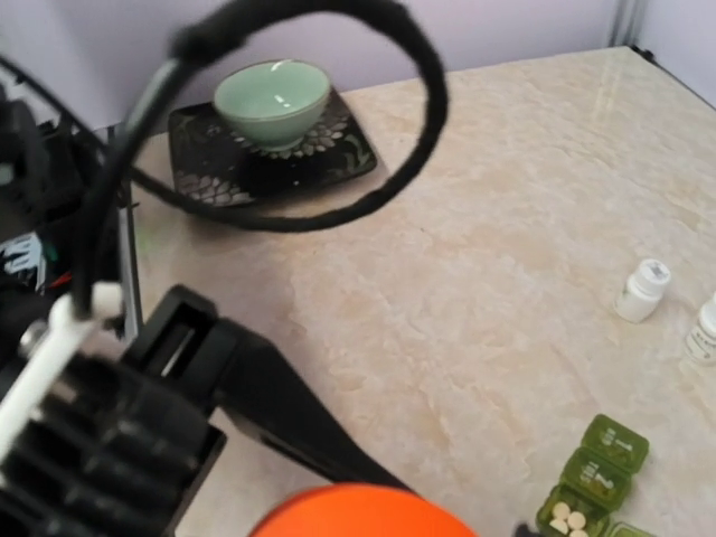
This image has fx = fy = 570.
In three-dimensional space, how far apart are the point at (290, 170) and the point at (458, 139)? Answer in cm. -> 18.7 centimetres
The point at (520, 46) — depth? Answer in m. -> 0.775 metres
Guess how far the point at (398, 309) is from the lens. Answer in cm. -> 45.1 centimetres
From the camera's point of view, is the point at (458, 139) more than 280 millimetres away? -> Yep
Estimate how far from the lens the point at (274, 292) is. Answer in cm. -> 46.7 centimetres
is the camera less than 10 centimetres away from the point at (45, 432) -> Yep
